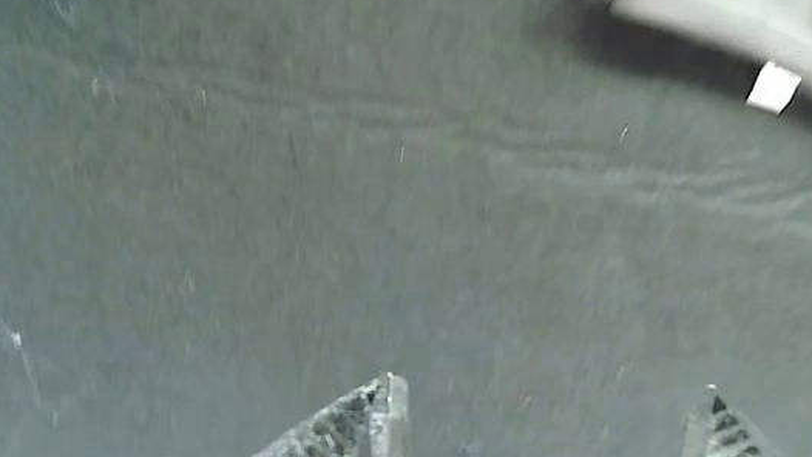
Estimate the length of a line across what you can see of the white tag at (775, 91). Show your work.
Real size: about 1.7 cm
Edge pixels: (754, 81), (792, 100)
Size in the image = sqrt((792 - 754)^2 + (100 - 81)^2) = 42 px
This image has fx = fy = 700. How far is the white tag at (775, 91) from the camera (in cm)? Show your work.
Distance = focal length * real size / size in the image = 700 * 1.7 / 42 = 28.3 cm
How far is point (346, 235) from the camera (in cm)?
27.1
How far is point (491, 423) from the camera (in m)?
0.283
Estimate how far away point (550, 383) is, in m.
0.282
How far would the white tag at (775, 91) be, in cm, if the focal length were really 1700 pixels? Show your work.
Distance = focal length * real size / size in the image = 1700 * 1.7 / 42 = 68.8 cm
